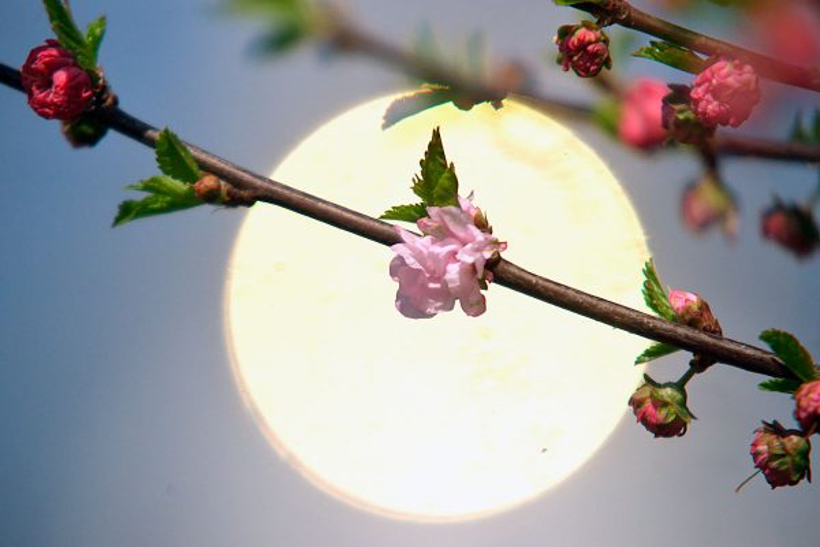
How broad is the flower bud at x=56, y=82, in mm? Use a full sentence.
From the image, the width of the flower bud at x=56, y=82 is estimated at 17 millimeters.
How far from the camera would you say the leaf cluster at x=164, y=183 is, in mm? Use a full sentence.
The leaf cluster at x=164, y=183 sits 231 millimeters from the camera.
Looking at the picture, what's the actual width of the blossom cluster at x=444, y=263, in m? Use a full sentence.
Measured across, the blossom cluster at x=444, y=263 comes to 0.025 meters.
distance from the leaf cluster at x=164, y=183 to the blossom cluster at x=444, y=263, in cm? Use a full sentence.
The blossom cluster at x=444, y=263 lies at a distance from the leaf cluster at x=164, y=183 of about 6.1 centimeters.
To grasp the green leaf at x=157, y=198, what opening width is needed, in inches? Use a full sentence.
Edge to edge, the green leaf at x=157, y=198 spans 0.3 inches.
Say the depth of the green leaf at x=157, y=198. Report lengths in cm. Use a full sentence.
The range from the camera to the green leaf at x=157, y=198 is 23.2 centimeters.
